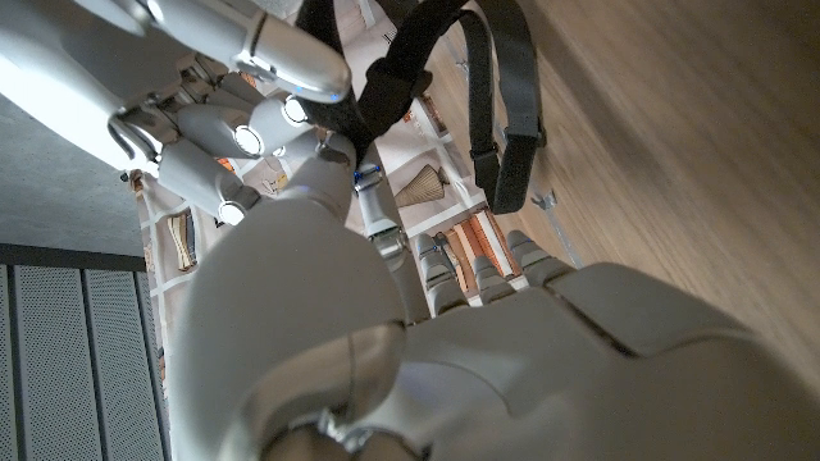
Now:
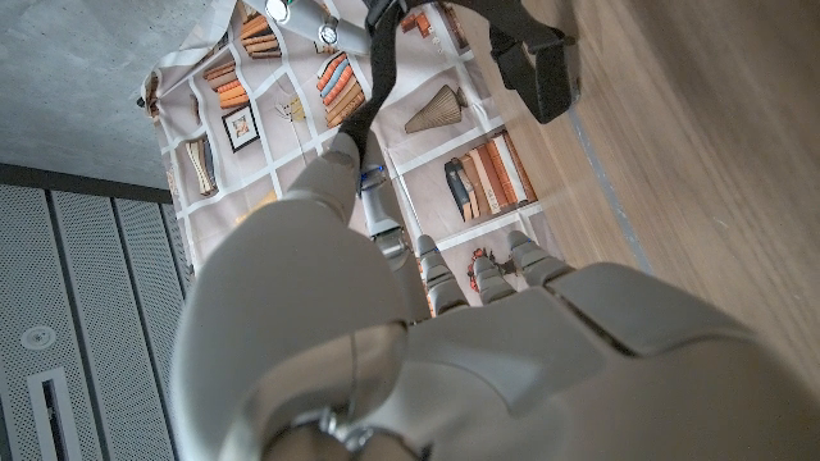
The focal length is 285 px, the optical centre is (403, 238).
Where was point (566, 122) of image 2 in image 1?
[546, 218]
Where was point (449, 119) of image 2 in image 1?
[432, 196]
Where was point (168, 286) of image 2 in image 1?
[133, 362]
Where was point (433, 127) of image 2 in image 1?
[418, 203]
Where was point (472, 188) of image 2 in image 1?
[458, 263]
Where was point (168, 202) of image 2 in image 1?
[143, 272]
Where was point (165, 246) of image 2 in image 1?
[136, 318]
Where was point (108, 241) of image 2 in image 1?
[69, 316]
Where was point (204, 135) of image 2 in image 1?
[187, 209]
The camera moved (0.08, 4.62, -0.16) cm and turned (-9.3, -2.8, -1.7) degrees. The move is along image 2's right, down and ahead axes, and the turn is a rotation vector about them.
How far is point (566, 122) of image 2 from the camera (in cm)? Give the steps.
In image 1: (546, 218)
Lens distortion: small, but non-square pixels can throw off triangulation
Depth ≈ 29.0 cm
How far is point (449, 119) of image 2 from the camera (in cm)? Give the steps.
In image 1: (432, 196)
Lens distortion: small, but non-square pixels can throw off triangulation
Depth ≈ 58.2 cm
